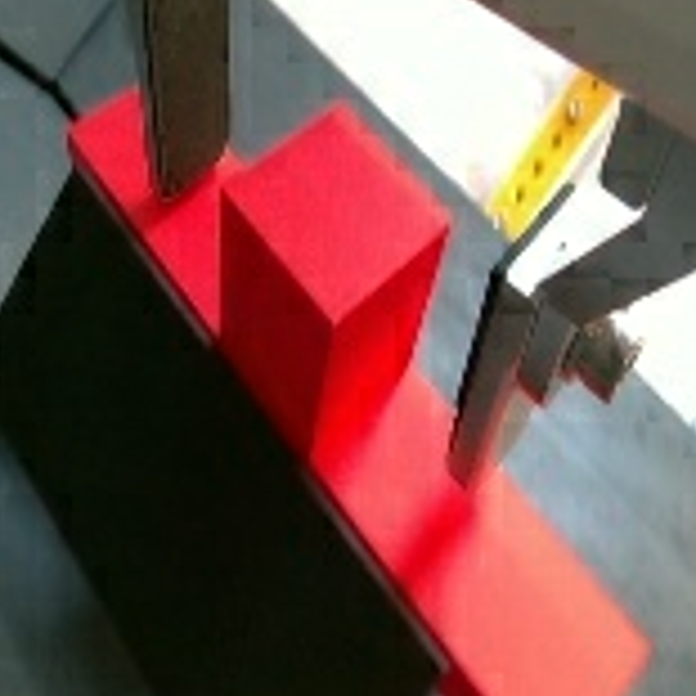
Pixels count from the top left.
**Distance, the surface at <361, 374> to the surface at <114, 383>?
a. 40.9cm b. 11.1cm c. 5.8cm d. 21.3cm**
c

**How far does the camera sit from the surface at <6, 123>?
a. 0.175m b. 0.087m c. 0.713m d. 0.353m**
d

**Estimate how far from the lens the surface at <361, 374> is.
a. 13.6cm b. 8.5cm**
a

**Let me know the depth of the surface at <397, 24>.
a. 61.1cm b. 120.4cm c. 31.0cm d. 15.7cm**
a

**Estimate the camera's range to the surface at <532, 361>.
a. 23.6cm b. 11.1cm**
b

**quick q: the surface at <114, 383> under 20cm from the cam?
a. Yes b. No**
a

